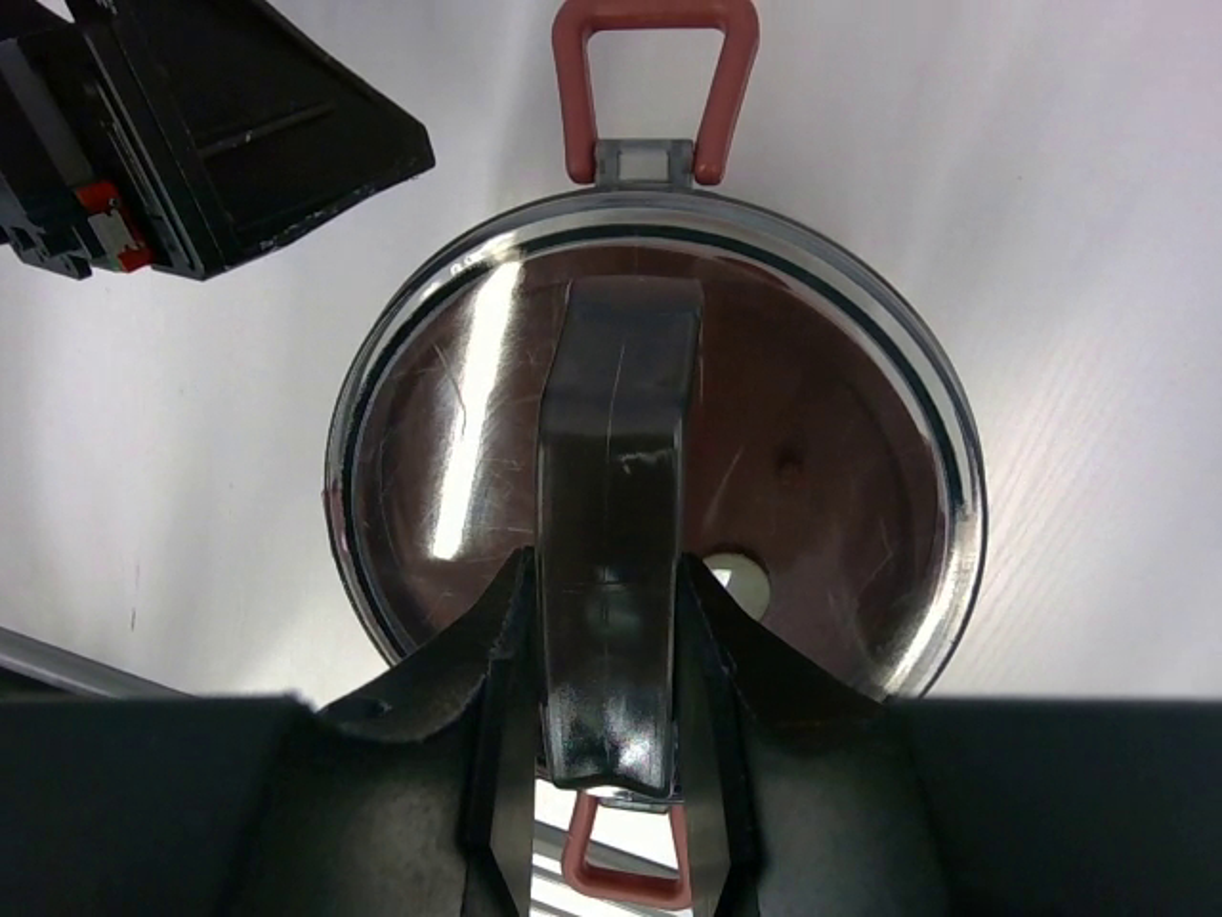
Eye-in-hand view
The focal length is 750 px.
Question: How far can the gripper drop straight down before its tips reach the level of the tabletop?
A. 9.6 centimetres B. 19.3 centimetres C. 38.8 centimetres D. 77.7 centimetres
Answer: B. 19.3 centimetres

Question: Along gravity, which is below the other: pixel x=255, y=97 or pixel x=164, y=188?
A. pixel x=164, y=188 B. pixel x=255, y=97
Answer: B. pixel x=255, y=97

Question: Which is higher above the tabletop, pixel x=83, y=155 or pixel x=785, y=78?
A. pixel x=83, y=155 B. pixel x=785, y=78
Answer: A. pixel x=83, y=155

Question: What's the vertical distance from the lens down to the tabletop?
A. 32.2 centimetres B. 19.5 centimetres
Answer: A. 32.2 centimetres

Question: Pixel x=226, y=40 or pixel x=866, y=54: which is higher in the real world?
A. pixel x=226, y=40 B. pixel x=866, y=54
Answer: A. pixel x=226, y=40

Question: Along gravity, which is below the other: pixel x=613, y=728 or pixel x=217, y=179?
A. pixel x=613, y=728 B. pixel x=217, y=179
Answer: B. pixel x=217, y=179

